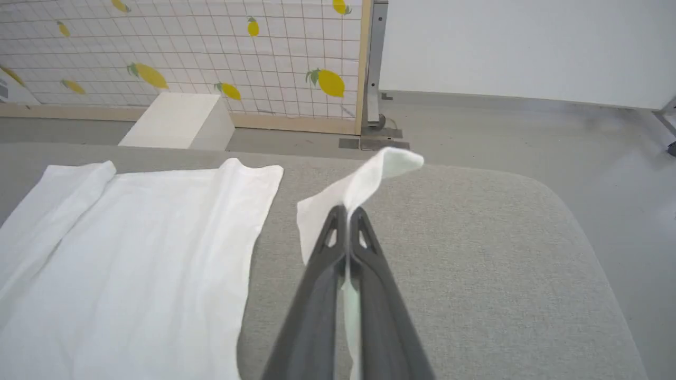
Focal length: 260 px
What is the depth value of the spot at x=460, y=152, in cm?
90.5 cm

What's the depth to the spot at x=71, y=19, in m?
0.695 m

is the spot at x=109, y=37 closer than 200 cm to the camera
yes

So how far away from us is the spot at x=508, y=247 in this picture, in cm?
31.5 cm

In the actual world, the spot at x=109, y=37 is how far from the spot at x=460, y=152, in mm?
1163 mm

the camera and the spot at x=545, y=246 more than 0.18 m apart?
yes

